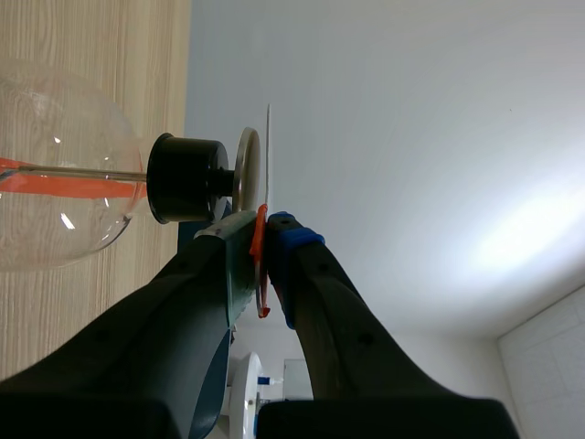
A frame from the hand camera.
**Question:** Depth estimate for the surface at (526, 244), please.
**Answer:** 178.9 cm

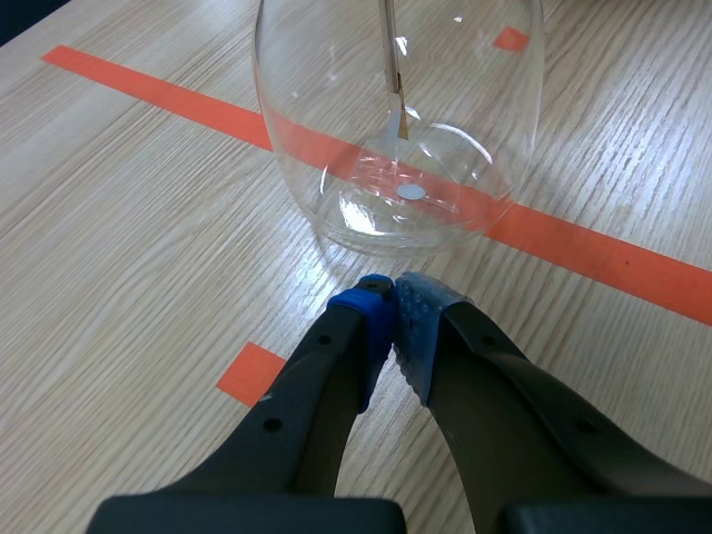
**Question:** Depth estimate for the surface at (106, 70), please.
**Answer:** 29.9 cm

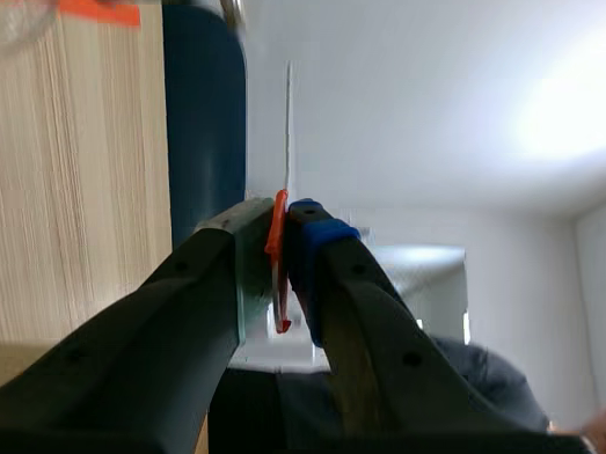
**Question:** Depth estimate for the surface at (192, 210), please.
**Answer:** 60.5 cm

